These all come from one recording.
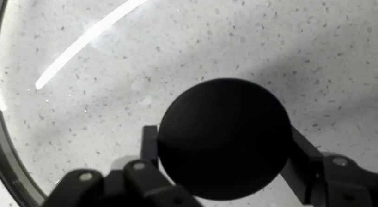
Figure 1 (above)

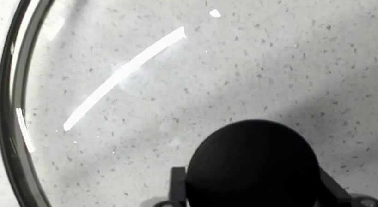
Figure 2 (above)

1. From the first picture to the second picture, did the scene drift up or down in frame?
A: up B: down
B
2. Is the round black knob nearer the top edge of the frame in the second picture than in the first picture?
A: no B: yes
A
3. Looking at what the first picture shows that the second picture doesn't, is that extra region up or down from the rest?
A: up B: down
B
